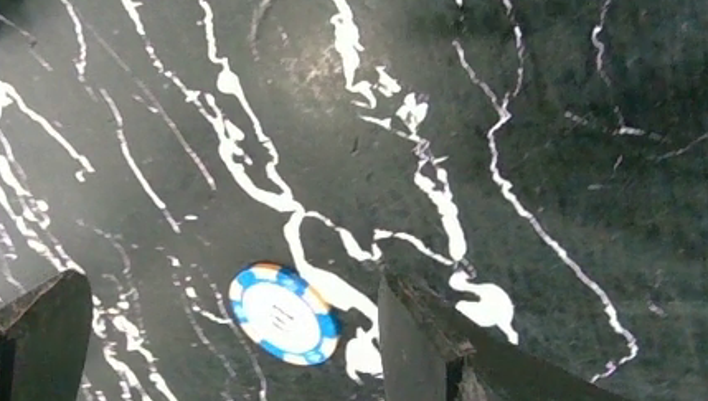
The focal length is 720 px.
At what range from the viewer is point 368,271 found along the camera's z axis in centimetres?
20.8

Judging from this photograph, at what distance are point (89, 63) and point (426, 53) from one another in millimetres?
111

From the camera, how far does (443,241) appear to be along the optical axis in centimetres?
19.0

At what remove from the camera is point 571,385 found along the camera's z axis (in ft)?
0.293

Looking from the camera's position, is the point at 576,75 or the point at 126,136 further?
the point at 126,136

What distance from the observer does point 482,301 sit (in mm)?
195

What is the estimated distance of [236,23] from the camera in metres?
0.181

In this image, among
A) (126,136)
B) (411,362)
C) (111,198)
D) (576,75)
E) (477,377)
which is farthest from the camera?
(111,198)

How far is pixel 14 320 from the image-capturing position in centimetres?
10.6

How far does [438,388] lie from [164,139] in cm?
14.3

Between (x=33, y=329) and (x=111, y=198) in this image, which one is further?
(x=111, y=198)

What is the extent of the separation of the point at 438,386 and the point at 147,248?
0.175m

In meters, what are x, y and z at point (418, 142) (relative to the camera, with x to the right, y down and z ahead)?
(0.015, -0.014, 0.177)

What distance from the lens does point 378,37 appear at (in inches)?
6.54

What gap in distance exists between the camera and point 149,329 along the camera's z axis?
283 mm

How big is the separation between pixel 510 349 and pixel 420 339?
1.4cm

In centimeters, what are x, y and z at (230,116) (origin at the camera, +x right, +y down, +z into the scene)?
(-3.5, -2.4, 20.0)

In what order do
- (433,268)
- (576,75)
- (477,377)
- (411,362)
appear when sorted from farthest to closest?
(433,268), (576,75), (411,362), (477,377)

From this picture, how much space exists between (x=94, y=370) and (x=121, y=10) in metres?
0.196

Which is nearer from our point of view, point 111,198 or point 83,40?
point 83,40

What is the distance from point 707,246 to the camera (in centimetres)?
15.9

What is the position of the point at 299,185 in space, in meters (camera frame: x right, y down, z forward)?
(-0.016, -0.004, 0.202)
